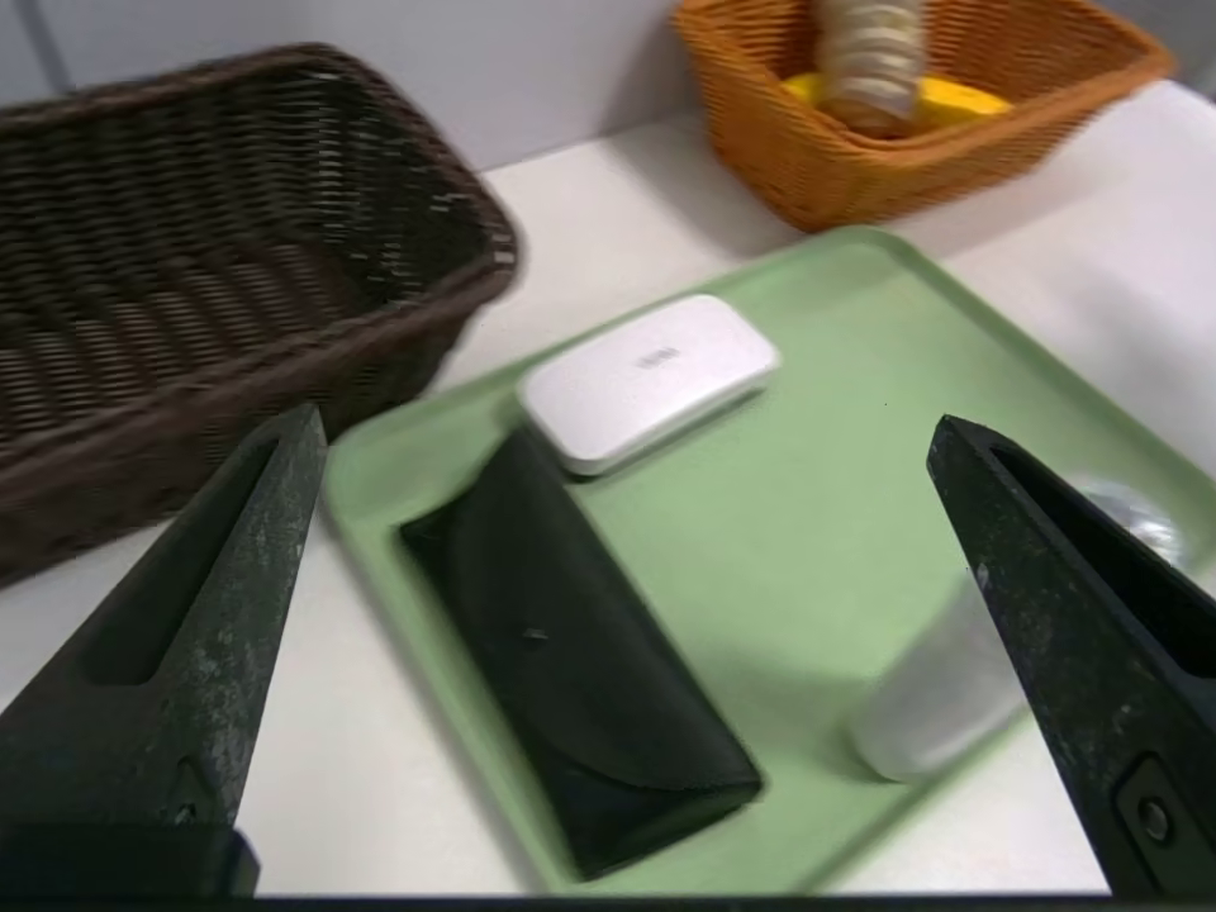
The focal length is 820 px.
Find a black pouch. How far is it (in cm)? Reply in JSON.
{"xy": [639, 758], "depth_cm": 28.0}
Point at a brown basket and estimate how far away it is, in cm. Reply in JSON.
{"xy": [114, 267], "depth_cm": 41.0}
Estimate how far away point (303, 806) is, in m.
0.294
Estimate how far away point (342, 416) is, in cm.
36.5
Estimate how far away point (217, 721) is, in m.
0.081
